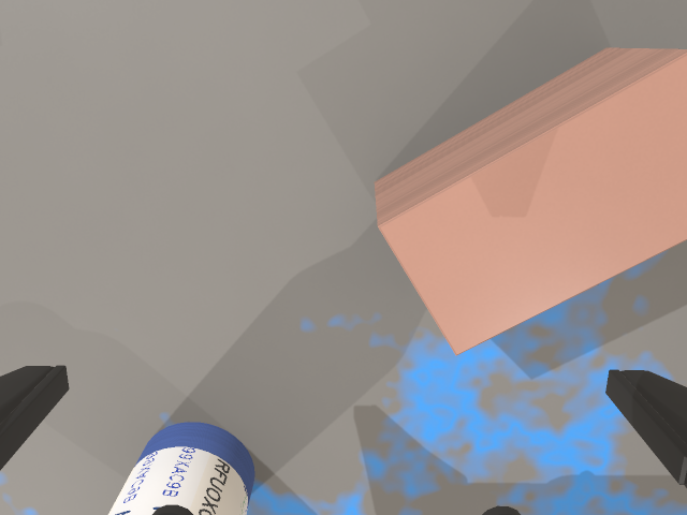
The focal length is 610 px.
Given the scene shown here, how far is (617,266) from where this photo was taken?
148 millimetres

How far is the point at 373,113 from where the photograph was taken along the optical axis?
187 millimetres

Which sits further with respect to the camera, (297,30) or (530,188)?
(297,30)

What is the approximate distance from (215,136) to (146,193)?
3.0 cm

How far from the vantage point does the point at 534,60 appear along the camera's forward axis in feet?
0.59

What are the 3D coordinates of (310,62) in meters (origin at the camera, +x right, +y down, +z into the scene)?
(-0.010, -0.059, 0.183)

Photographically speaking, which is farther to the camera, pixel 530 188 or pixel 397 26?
pixel 397 26

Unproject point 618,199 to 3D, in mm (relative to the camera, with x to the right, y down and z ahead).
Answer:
(65, -14, 142)

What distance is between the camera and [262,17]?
17.9 centimetres

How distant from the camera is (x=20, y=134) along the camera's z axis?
19.3cm

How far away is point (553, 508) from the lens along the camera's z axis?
23.5 cm

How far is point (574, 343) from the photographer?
211mm

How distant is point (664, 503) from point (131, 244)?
220mm

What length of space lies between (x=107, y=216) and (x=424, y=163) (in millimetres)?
105

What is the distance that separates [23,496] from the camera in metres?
0.24

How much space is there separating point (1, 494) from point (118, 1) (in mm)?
191
